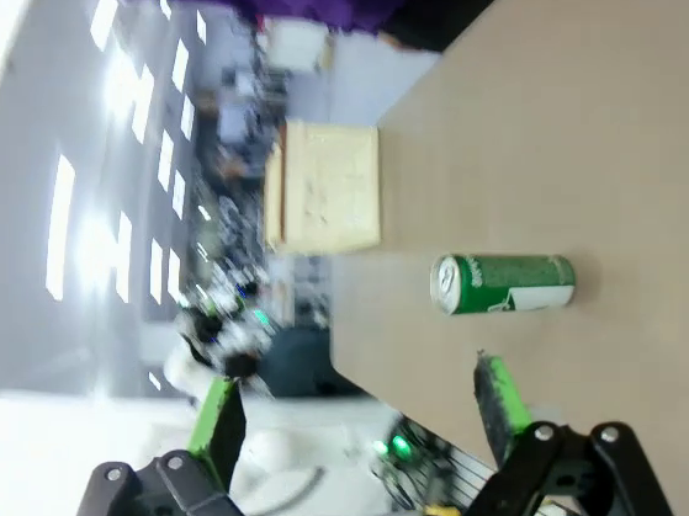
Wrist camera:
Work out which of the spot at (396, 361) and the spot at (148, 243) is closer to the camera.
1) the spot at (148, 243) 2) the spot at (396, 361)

2)

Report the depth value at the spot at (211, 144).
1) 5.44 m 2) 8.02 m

1)

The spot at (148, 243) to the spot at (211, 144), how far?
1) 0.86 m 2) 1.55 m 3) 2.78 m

2)

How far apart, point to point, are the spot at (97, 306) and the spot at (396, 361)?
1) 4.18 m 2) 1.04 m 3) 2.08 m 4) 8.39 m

1)

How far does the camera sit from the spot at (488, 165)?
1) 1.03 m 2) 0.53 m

2)

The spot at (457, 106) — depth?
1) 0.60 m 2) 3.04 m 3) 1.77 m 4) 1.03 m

1)

